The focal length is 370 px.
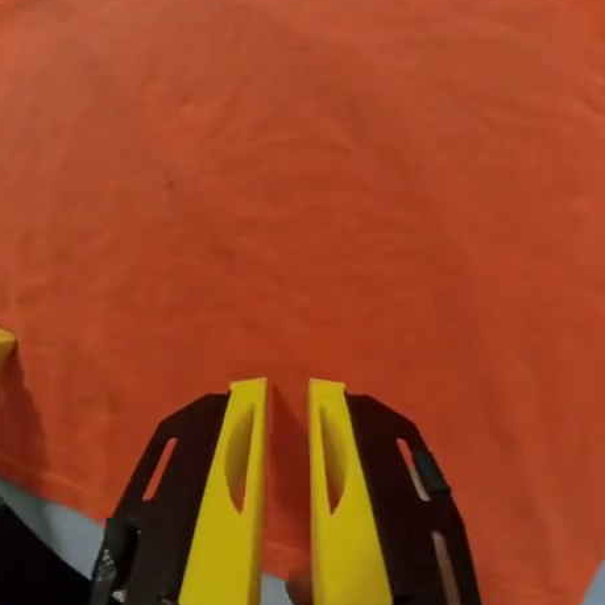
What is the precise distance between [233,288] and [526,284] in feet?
0.552

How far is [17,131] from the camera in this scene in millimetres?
262

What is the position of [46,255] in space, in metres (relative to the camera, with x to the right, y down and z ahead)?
(-0.196, -0.048, 0.251)

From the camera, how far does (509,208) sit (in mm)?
191

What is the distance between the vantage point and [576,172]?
0.598 feet

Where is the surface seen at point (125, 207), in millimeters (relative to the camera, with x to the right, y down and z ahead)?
(-118, -70, 236)

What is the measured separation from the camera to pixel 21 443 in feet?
0.856

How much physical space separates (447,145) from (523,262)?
7.7cm

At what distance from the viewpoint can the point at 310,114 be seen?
0.700ft

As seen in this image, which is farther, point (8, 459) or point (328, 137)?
point (8, 459)

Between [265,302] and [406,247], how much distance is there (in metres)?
0.086

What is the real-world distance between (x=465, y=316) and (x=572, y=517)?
15.3 cm

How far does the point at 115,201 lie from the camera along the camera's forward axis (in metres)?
0.238

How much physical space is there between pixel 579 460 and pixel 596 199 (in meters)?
0.157

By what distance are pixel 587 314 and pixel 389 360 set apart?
122 millimetres

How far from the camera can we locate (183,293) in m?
0.227

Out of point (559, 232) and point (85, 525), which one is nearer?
point (559, 232)

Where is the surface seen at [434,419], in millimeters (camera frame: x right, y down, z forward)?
(77, 64, 196)

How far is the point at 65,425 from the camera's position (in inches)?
9.77

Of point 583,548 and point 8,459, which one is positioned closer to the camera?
point 583,548

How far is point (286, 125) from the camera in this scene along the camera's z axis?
0.708 ft
